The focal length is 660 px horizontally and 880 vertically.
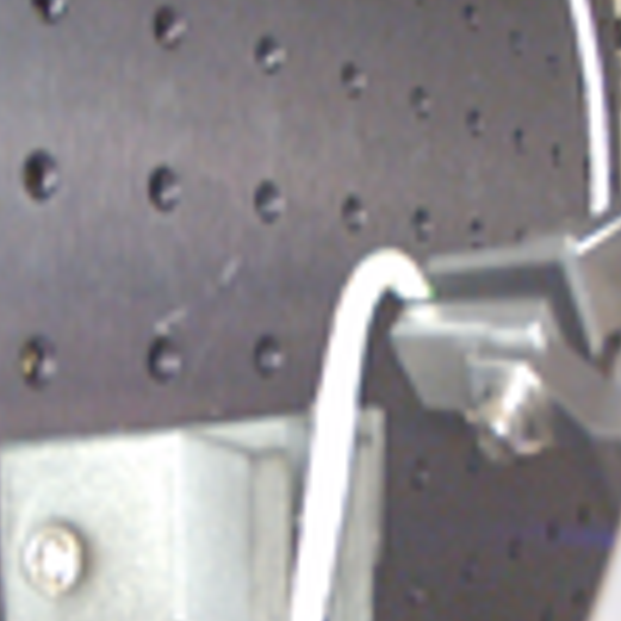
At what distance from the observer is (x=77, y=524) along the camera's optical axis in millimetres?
105

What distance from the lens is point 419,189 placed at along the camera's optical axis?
0.542 feet

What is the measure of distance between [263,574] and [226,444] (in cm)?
1.9

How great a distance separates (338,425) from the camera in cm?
11.2

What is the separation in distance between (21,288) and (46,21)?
3.7 cm

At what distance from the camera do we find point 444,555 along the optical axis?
17.2 cm

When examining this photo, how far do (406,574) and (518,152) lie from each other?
104mm

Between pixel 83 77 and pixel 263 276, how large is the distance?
47mm

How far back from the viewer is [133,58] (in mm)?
116

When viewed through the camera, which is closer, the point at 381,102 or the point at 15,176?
the point at 15,176

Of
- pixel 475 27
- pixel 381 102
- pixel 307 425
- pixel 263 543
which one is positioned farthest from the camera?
pixel 475 27

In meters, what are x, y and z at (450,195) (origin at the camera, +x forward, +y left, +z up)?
(0.173, -0.038, 0.023)

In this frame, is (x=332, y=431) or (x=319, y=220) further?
(x=319, y=220)

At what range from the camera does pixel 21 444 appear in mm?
102

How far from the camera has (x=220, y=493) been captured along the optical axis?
0.106 meters

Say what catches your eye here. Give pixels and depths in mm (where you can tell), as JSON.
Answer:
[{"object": "cable", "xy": [344, 468]}, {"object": "fixture", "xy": [145, 530], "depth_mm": 113}]

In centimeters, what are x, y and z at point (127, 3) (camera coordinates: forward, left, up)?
(11.5, 3.4, 4.4)

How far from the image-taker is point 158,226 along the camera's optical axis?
11.9cm
